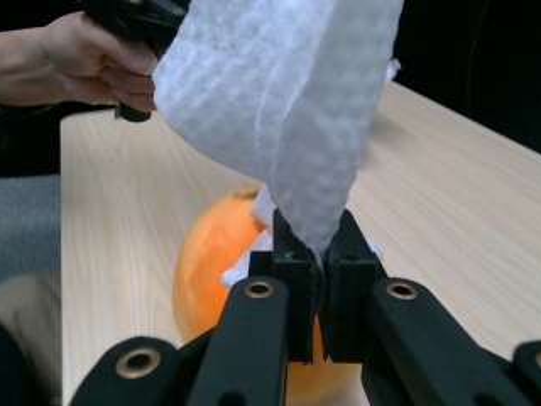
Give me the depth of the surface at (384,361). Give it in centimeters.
~6.9 cm.
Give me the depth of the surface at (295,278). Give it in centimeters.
~7.6 cm.
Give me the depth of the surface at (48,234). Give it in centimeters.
~127.3 cm.
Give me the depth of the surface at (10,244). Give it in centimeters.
~122.8 cm.
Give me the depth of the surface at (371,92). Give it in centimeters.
~7.4 cm.
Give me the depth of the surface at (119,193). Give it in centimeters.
~39.3 cm.
